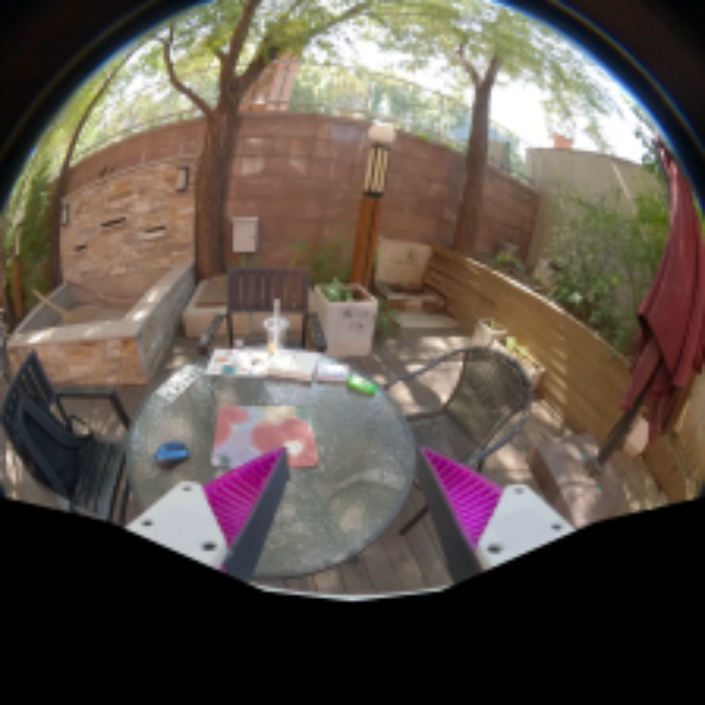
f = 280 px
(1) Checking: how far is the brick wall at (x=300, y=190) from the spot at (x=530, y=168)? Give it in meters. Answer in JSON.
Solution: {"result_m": 4.48}
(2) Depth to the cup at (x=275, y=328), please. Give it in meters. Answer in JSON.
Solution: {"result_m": 0.91}
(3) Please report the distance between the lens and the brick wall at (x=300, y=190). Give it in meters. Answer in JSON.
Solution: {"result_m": 3.04}
